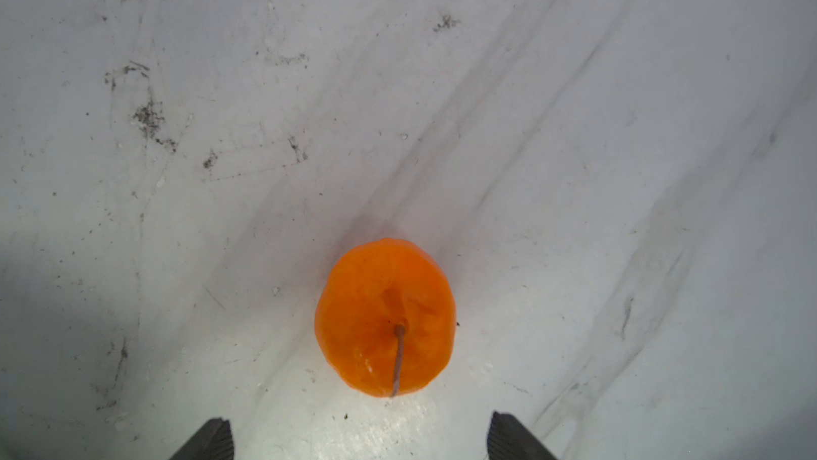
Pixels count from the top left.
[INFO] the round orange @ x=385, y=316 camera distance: 0.128m.
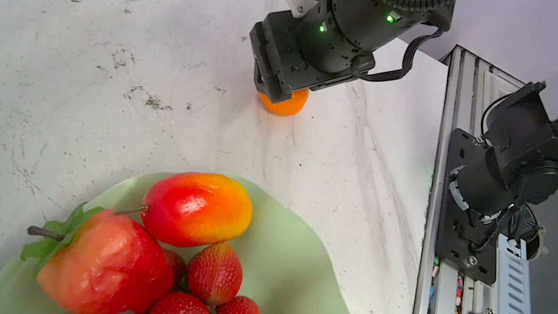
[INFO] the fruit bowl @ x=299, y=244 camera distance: 0.262m.
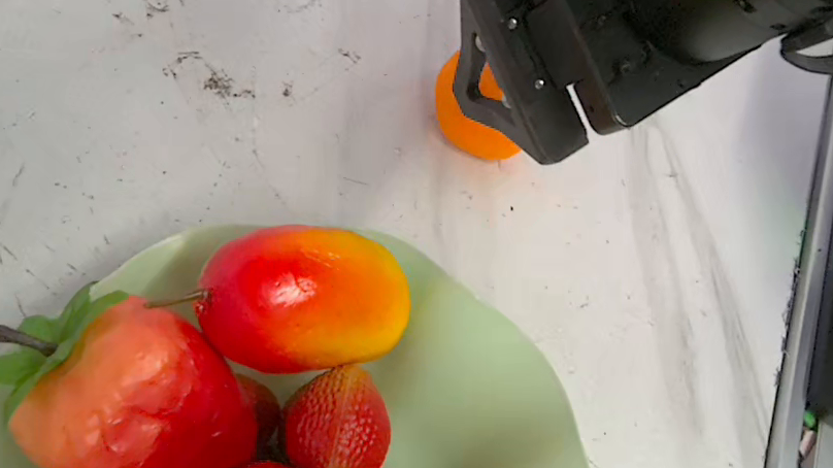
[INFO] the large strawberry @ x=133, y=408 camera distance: 0.205m.
